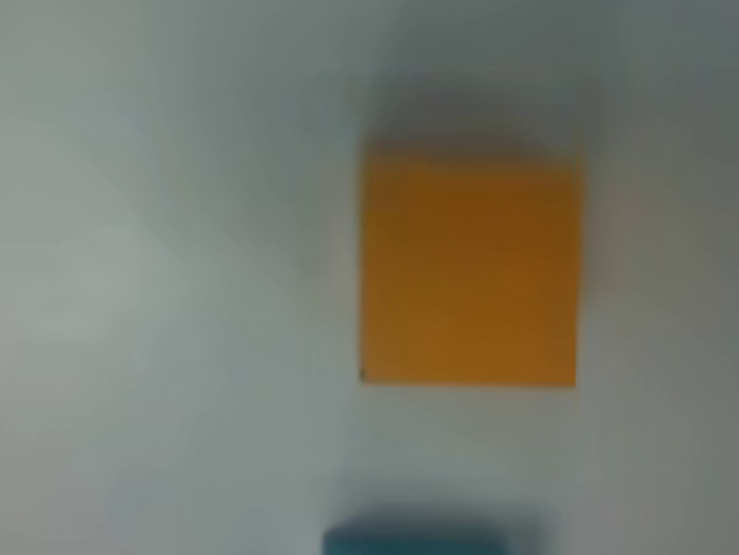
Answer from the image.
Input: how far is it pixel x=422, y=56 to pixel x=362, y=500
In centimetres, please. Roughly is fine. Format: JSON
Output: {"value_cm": 10}
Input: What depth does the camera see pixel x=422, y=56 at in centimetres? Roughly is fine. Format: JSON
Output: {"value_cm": 30}
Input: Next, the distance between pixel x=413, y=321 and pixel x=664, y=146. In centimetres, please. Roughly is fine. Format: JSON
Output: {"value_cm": 8}
